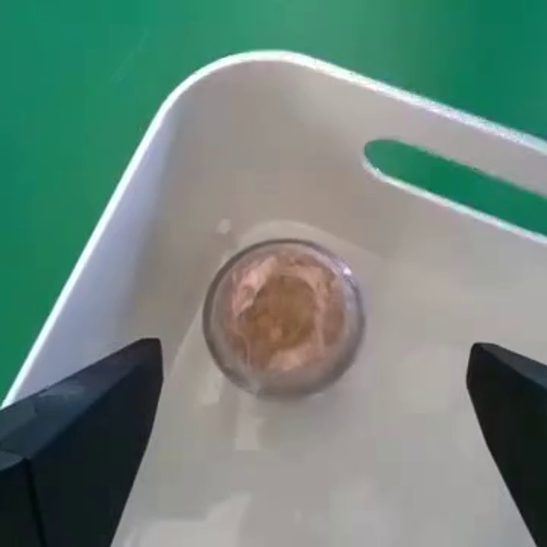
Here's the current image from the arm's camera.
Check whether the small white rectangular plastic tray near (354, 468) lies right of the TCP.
yes
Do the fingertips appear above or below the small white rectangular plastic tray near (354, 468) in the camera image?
above
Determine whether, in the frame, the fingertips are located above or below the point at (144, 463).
above
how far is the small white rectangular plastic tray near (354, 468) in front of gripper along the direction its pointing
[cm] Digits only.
3.2
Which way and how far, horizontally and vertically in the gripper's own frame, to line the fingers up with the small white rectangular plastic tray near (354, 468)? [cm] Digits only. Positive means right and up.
[2.1, -5.7]
